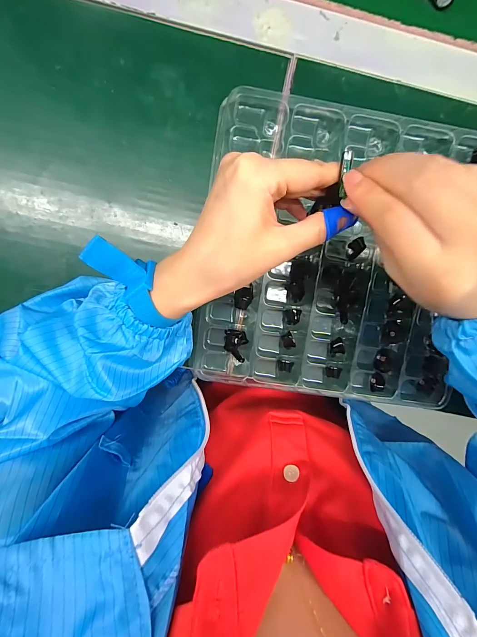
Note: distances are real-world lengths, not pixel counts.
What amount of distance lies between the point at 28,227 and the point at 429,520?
411mm

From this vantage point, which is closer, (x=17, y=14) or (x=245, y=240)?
(x=245, y=240)

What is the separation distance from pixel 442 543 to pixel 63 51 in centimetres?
48.5

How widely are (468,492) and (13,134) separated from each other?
485mm

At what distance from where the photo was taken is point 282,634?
0.508 feet

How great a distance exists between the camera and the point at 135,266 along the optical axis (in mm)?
206

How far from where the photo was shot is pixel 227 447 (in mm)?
230

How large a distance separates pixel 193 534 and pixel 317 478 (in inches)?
3.91

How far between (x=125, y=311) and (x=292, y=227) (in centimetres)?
12.4

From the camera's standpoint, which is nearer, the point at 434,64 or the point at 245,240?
the point at 245,240

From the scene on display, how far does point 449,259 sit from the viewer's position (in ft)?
0.455

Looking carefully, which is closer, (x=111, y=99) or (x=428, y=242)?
(x=428, y=242)

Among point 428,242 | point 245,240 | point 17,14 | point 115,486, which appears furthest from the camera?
point 17,14

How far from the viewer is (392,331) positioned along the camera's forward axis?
292mm

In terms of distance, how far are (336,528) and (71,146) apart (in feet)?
1.216

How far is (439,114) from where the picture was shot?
28.3cm

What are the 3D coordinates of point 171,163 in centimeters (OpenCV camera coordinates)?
(-6.2, -14.3, 28.0)

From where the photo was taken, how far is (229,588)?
14.6 centimetres

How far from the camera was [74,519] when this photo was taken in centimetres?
18.7

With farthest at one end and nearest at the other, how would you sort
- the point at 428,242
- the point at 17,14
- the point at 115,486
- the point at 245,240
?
the point at 17,14
the point at 115,486
the point at 245,240
the point at 428,242

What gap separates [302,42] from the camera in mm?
267

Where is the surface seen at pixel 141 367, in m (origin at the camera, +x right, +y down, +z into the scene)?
(-0.074, 0.037, 0.231)

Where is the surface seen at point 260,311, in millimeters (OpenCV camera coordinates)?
(21, -7, 284)
